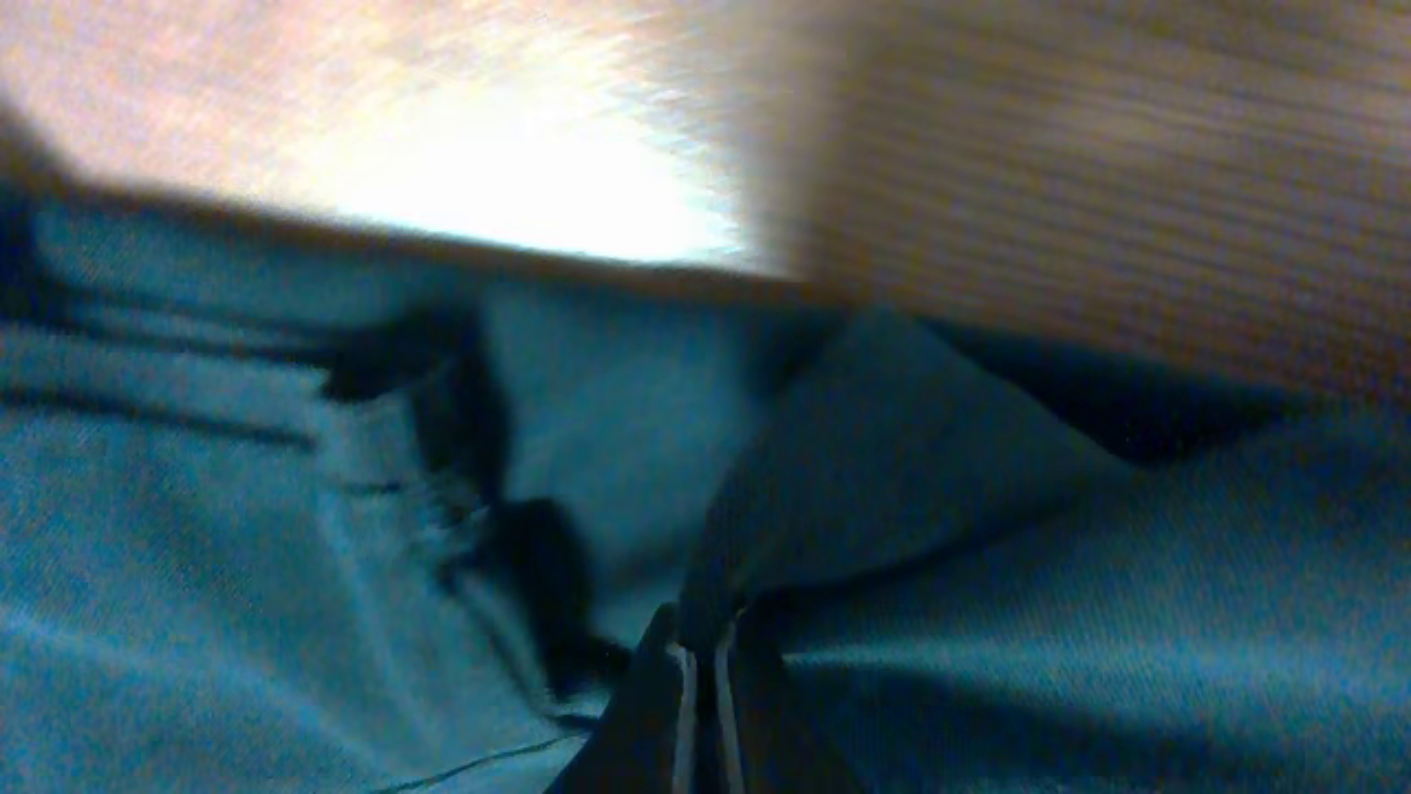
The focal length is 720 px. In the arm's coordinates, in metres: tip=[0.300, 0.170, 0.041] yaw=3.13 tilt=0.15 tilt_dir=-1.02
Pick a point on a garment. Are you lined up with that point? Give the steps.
Garment: at (188, 598)
Where the gripper would land: (715, 526)
Gap right in the image ≈ -0.094 m
Gap up in the image ≈ -0.012 m
Image right, in the arm's axes = (cos(yaw), sin(yaw)) = (cos(3.13), sin(3.13)) = (-1.000, 0.012)
Image up, in the arm's axes = (-sin(yaw), cos(yaw)) = (-0.012, -1.000)
Move = gap right × image right + gap up × image up = -0.094 × (-1.000, 0.012) + (-0.012) × (-0.012, -1.000) = (0.094, 0.011) m
New position = tip + move = (0.300, 0.170) + (0.094, 0.011) = (0.394, 0.181) m
Length of the move = √(0.094² + 0.011²) = 0.095 m
Lined up (within 0.02 m)? 0.095 ≥ 0.02, so no
